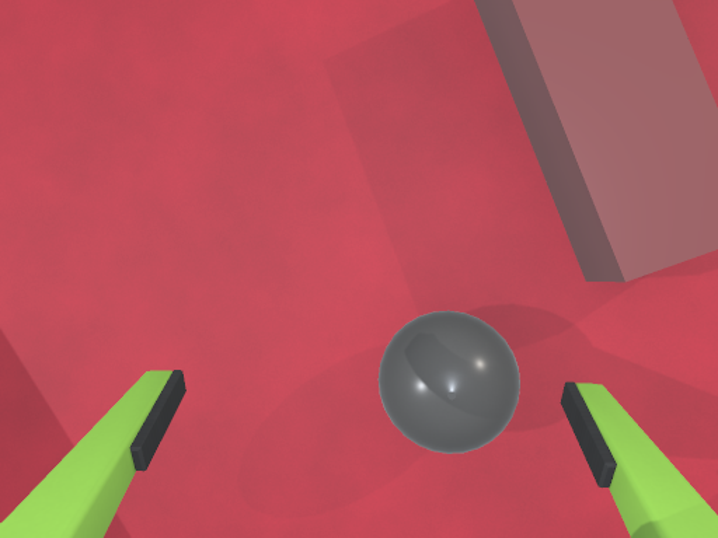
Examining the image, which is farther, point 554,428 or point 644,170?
point 554,428

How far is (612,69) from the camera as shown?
15.8 centimetres

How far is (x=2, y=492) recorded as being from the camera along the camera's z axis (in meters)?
0.221

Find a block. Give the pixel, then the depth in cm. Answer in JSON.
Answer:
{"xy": [614, 126], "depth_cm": 15.8}

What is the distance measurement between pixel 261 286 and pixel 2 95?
0.140 metres

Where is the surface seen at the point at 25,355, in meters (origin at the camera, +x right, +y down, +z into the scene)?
(-0.140, 0.036, 0.221)

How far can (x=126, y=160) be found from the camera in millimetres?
217

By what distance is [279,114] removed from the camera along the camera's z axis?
210 millimetres

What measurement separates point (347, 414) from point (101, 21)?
0.625 ft

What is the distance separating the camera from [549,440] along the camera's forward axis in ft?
0.640

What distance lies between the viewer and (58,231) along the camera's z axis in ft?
0.722

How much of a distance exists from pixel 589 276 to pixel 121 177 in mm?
188

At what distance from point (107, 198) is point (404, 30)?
0.454 feet

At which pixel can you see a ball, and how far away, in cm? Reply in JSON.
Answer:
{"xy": [449, 381], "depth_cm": 15.4}

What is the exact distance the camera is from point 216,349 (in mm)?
211

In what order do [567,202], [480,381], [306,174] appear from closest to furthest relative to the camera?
[480,381], [567,202], [306,174]

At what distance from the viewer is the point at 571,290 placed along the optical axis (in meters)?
0.195

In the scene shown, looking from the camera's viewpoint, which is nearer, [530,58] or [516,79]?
[530,58]

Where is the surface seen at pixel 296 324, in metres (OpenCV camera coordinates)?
(-0.025, 0.022, 0.207)
